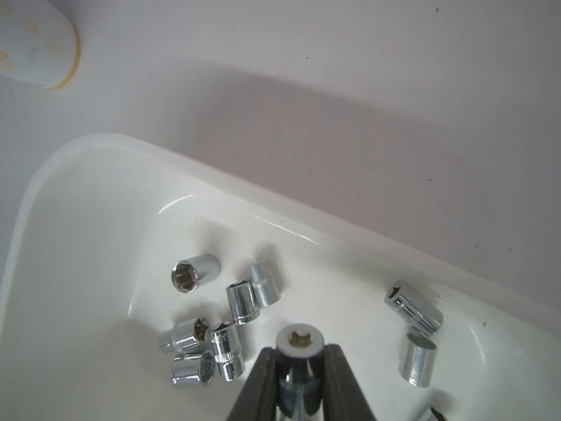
[request] Work out whether the spot at pixel x=542, y=105 or the held socket at x=299, y=340 is the more distant one.
[reply] The spot at pixel x=542, y=105
[request] Find the real distance, not the image one, between the spot at pixel x=236, y=57 and the spot at pixel x=417, y=40.
[reply] Around 10.7 cm
[request] What's farther from the viewpoint: the spot at pixel x=30, y=219 or the spot at pixel x=417, y=40?
[reply] The spot at pixel x=417, y=40
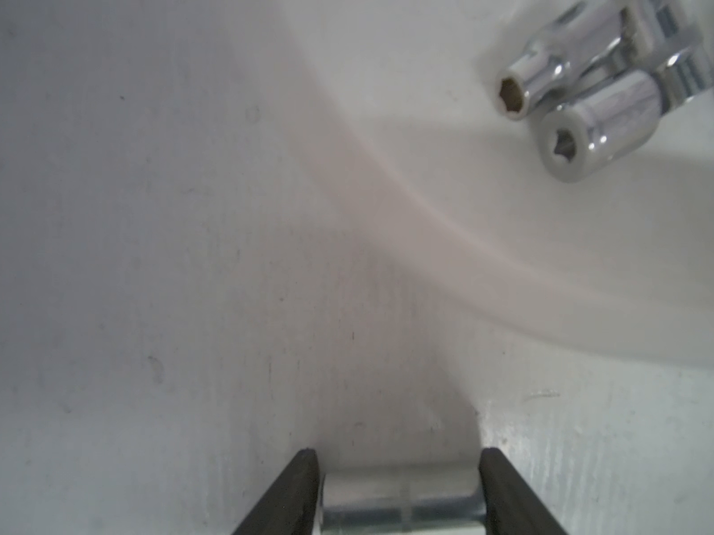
[request] Find the real distance, not the image one, between the silver socket at x=399, y=491 and the spot at pixel x=560, y=473.
[reply] Around 5.5 cm
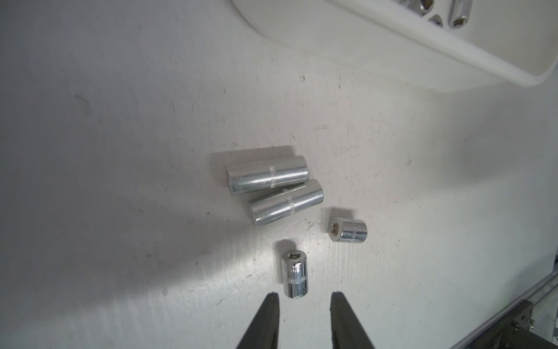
[request] Find the real distance, not the image one, between the table at x=121, y=120 and the spot at pixel x=283, y=64.
[reply] Around 9.1 cm
